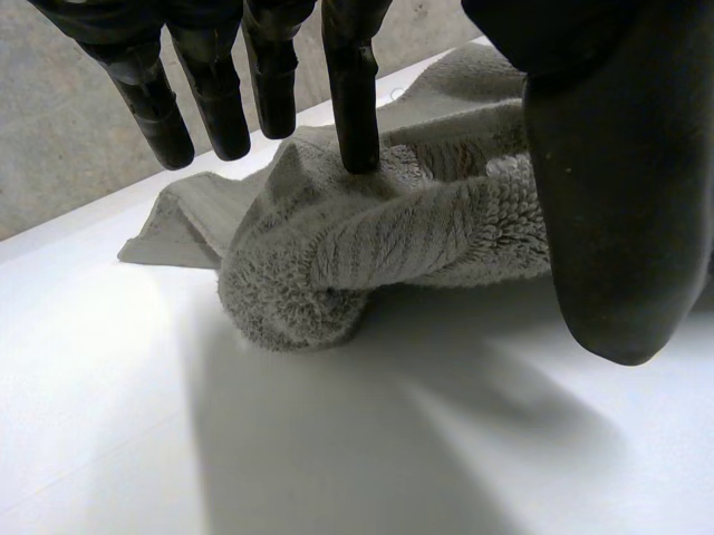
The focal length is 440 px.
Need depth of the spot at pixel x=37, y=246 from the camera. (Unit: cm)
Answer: ~47.2 cm
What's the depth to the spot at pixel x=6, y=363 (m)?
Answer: ~0.252 m
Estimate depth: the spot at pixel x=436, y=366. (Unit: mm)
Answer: ~143 mm
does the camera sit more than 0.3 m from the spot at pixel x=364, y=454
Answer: no
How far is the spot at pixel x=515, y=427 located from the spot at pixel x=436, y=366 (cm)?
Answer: ~3.3 cm
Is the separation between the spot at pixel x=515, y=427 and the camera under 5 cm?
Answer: no
